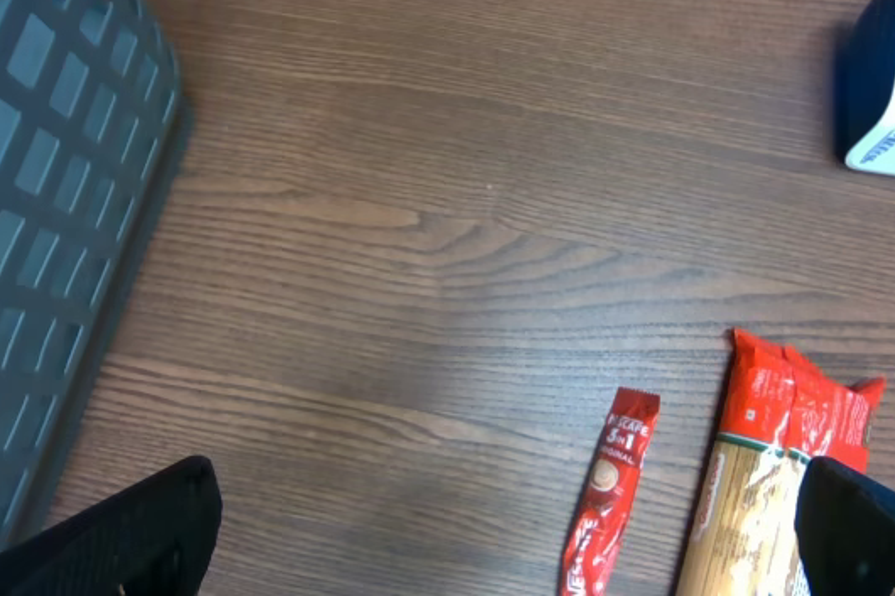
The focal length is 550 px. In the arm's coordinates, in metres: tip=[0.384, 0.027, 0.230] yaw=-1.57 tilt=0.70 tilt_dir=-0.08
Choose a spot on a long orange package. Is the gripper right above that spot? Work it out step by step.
Long orange package: at (590, 556)
Going straight down, the gripper lands at: (471, 447)
Gap right in the picture ~ 0.067 m
Gap up in the picture ~ -0.058 m
Picture right, in the arm's axes = (cos(yaw), sin(yaw)) = (cos(-1.57), sin(-1.57)) = (0.001, -1.000)
Picture up, in the arm's axes = (-sin(yaw), cos(yaw)) = (1.000, 0.001)
Move = gap right * picture right + gap up * picture up = 0.067 * (0.001, -1.000) + (-0.058) * (1.000, 0.001) = (-0.058, -0.067) m
Target = tip + move = (0.384, 0.027) + (-0.058, -0.067) = (0.326, -0.040) m
Length of the move = sqrt((-0.058)**2 + (-0.067)**2) = 0.089 m
Lined up (within 0.02 m)? 0.089 >= 0.02, so no
